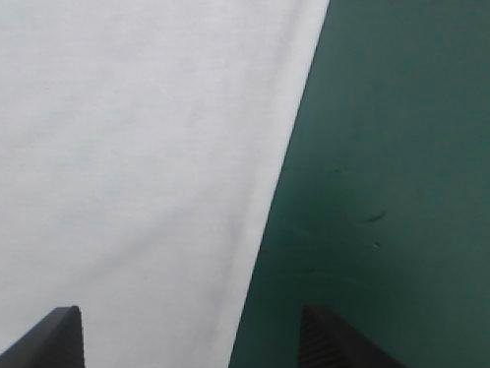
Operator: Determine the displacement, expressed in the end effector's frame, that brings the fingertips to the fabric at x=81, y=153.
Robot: 46 mm to the left, 23 mm up and 105 mm forward
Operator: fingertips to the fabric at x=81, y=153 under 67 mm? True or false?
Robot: false
